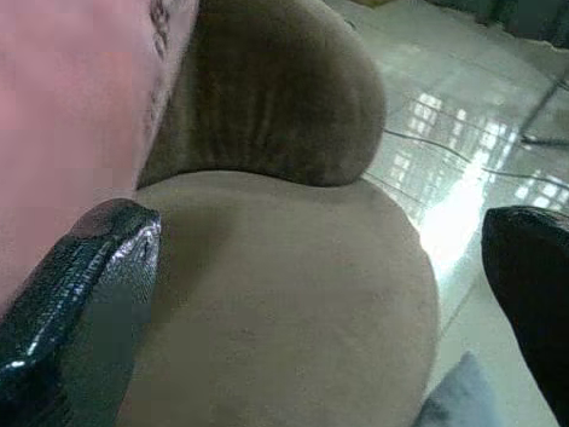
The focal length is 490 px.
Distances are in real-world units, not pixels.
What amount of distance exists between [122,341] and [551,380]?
7.2cm

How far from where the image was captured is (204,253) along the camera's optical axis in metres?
0.508

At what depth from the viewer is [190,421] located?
383mm

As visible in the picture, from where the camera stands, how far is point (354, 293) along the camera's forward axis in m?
0.492

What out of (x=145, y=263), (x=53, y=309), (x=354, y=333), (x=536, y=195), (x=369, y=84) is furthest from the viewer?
(x=536, y=195)

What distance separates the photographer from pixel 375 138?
0.620m

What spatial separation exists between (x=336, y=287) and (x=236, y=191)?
18.3cm

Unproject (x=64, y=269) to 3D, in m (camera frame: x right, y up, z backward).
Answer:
(-0.031, -0.008, -0.071)

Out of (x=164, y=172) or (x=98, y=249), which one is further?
(x=164, y=172)

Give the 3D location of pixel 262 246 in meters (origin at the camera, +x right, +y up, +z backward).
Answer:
(-0.023, -0.034, -0.526)

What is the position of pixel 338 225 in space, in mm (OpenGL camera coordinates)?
(63, -13, -576)

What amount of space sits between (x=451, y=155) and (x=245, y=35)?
792 millimetres

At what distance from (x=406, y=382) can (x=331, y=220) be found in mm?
204

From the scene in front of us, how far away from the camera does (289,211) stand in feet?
1.913

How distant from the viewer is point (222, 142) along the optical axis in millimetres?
610

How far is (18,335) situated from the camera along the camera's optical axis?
62 mm

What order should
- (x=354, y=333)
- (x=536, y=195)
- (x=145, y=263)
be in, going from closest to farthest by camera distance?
(x=145, y=263) < (x=354, y=333) < (x=536, y=195)

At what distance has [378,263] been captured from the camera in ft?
1.759

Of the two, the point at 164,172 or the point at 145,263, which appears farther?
the point at 164,172

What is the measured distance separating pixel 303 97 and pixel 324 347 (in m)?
0.282

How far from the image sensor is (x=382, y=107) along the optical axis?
0.610 metres

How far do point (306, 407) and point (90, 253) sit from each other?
0.359 m

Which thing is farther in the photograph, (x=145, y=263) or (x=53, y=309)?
(x=145, y=263)
